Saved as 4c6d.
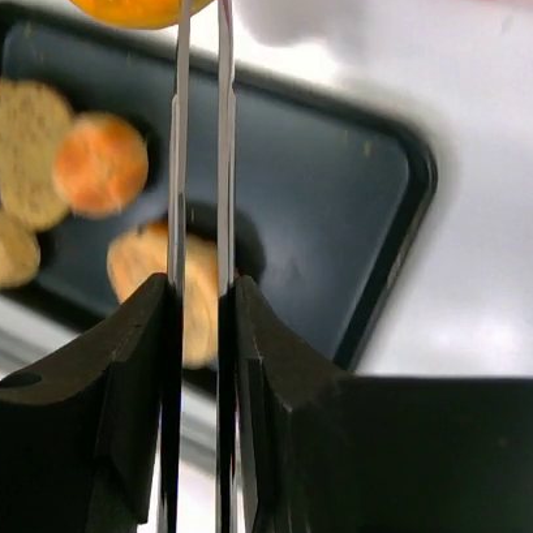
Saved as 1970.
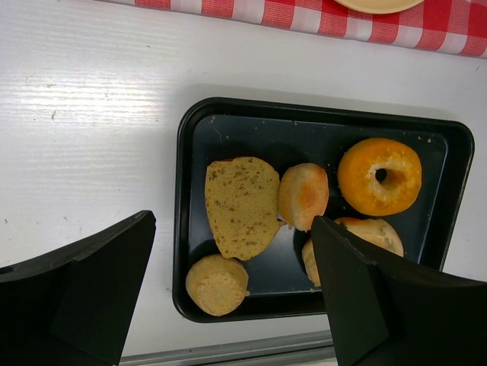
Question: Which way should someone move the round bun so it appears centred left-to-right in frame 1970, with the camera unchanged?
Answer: Left.

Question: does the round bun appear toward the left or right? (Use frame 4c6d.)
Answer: Left.

